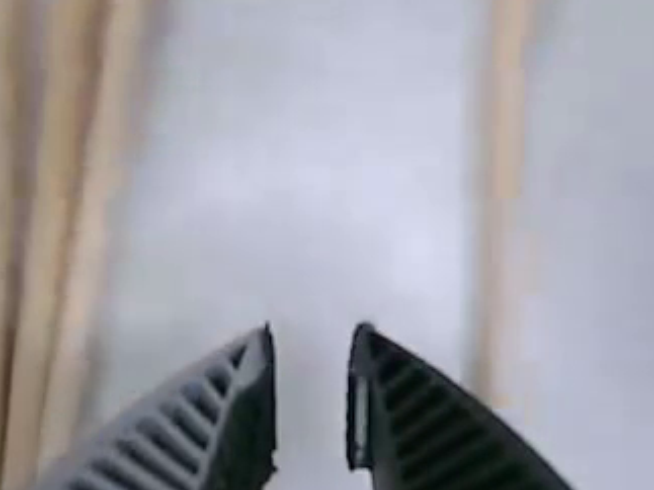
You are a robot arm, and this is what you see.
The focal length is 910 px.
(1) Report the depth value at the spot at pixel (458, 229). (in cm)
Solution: It's about 14.1cm away.
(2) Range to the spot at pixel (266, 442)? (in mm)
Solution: Roughly 127mm from the viewpoint.
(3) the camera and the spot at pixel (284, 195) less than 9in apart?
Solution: yes
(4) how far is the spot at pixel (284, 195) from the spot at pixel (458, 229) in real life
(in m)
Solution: It's about 0.027m.
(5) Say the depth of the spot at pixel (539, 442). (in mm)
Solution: About 159mm.
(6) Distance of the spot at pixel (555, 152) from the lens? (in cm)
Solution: 13.4cm, roughly.
